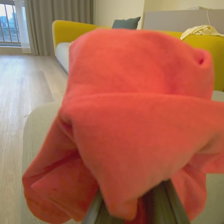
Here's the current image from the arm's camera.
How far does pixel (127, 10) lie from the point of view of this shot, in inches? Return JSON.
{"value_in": 91.4}
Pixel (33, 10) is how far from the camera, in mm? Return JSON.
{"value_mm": 3069}
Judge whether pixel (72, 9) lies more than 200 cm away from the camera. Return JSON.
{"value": true}
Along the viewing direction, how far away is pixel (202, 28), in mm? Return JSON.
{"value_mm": 1085}
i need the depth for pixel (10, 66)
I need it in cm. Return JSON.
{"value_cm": 237.1}
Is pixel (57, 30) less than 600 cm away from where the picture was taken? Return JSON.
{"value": true}
